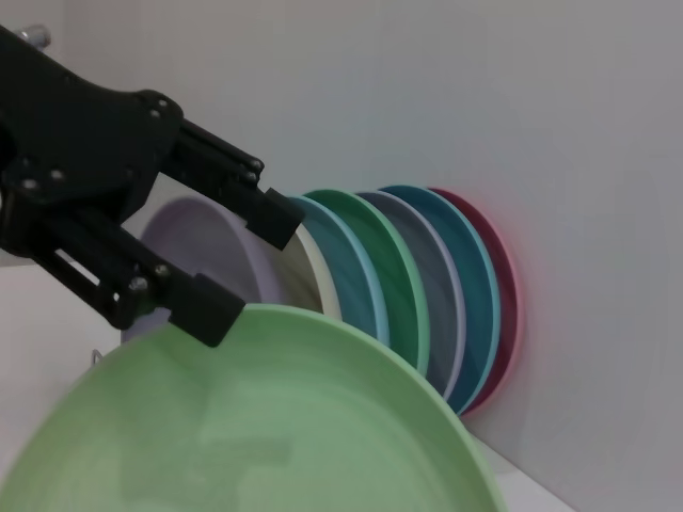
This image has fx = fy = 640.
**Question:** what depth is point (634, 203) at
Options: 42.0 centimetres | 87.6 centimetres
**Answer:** 42.0 centimetres

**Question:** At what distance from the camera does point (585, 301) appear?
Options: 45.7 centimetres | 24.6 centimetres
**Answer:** 45.7 centimetres

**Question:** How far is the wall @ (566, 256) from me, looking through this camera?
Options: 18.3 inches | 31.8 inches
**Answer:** 18.3 inches

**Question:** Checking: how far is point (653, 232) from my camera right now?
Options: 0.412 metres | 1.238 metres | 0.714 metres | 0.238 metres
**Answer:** 0.412 metres

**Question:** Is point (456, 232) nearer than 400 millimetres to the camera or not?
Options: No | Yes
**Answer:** No

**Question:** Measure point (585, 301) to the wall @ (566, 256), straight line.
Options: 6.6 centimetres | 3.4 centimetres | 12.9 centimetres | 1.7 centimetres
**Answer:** 3.4 centimetres

